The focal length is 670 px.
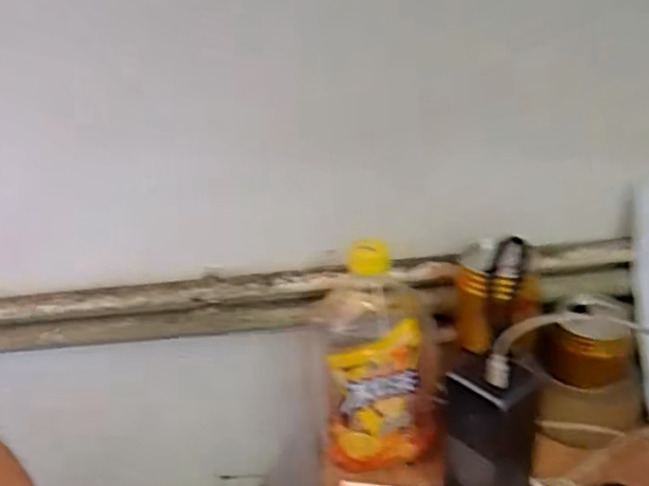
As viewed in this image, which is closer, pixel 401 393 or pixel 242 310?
pixel 401 393

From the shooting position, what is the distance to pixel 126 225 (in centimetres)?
63.0

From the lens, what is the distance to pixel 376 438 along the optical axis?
0.553m

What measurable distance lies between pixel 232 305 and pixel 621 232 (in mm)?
352

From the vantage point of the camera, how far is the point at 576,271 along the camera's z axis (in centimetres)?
59.5

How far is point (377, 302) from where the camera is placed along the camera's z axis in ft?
1.917

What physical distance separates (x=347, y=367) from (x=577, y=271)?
9.10 inches

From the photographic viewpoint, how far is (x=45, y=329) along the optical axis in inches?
23.63

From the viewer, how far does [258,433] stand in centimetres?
71.5

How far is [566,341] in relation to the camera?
0.568 m

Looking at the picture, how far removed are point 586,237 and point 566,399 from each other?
5.76 inches

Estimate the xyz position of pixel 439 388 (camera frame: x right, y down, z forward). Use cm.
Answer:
(10.1, 12.9, 58.7)

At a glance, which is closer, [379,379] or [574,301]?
[379,379]

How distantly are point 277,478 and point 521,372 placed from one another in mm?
355

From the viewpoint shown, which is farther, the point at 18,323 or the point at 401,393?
the point at 18,323

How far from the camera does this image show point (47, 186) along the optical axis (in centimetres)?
59.9

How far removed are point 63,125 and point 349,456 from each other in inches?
14.01

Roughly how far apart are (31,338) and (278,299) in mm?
225

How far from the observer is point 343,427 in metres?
0.545

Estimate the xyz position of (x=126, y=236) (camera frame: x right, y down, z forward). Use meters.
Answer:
(-0.187, -0.005, 0.641)

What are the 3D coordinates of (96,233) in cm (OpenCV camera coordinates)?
(-21.6, -0.8, 64.1)
